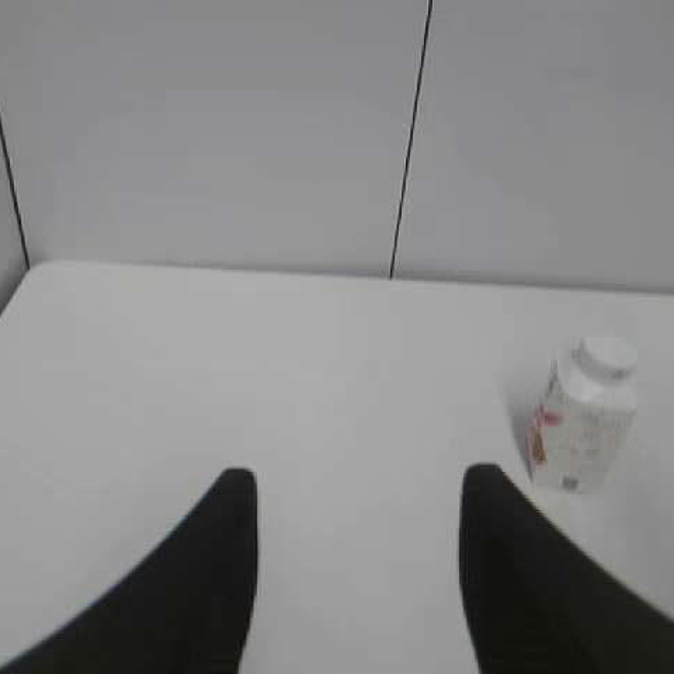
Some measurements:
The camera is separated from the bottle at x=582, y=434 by 455 mm.
